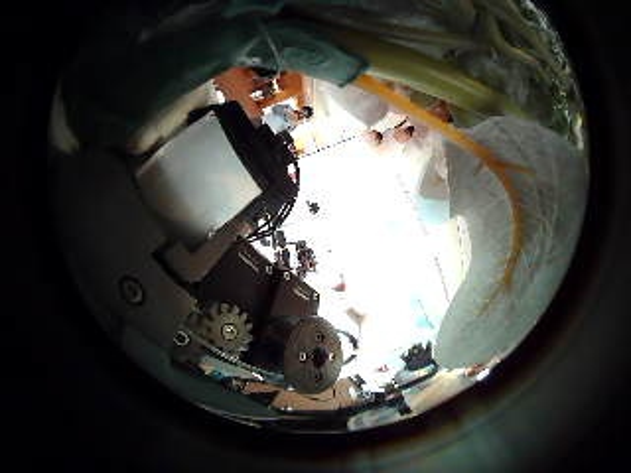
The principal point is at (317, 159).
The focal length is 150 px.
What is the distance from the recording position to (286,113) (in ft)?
7.504
